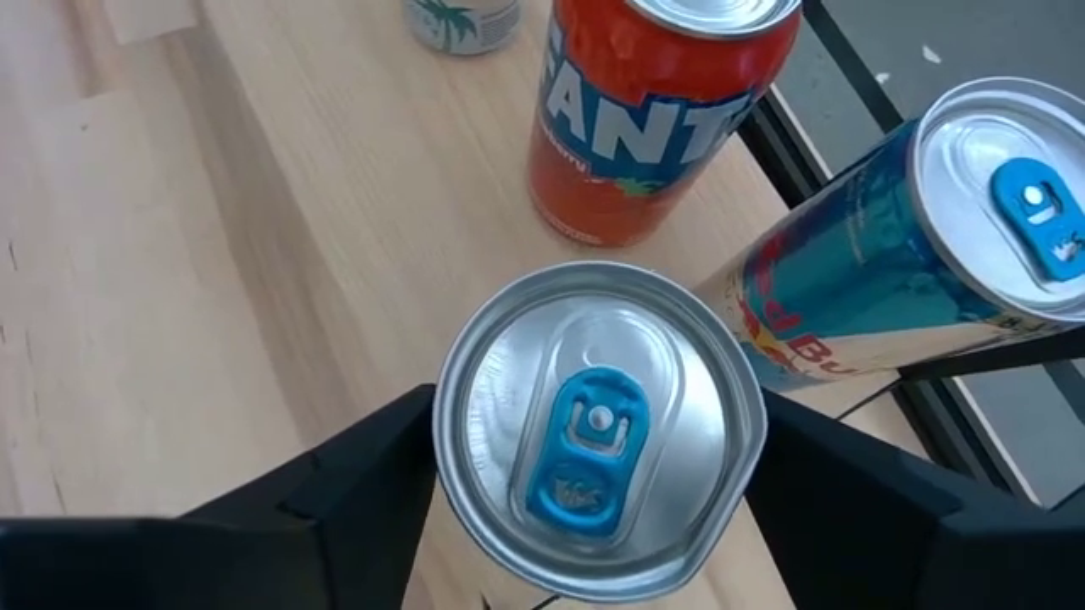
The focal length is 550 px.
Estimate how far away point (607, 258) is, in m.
0.237
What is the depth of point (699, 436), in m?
0.087
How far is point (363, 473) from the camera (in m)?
0.069
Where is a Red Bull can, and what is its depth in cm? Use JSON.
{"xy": [950, 255], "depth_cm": 10.7}
